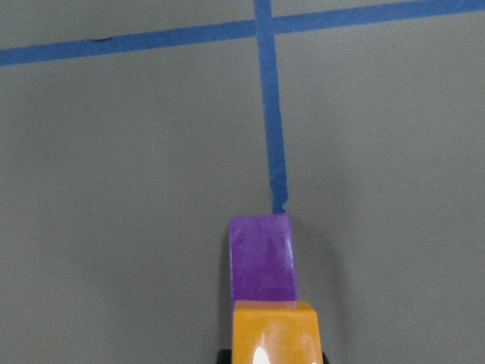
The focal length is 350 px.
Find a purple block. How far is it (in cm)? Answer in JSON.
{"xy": [261, 258], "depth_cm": 17.2}
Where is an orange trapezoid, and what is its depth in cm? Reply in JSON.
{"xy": [275, 331], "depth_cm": 13.3}
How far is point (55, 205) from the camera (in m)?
0.207
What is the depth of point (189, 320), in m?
0.200
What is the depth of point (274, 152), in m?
0.202
